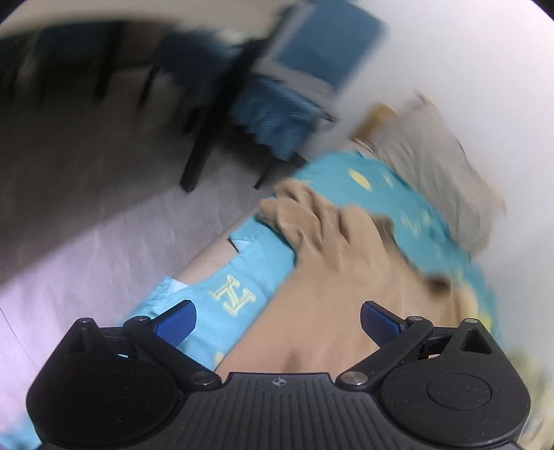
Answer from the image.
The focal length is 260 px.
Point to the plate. I can't tell, because I don't see any plate.
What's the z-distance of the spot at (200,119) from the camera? About 1.057 metres.
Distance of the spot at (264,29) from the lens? About 0.464 metres.
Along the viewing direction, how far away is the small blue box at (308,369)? This photo doesn't show any small blue box.
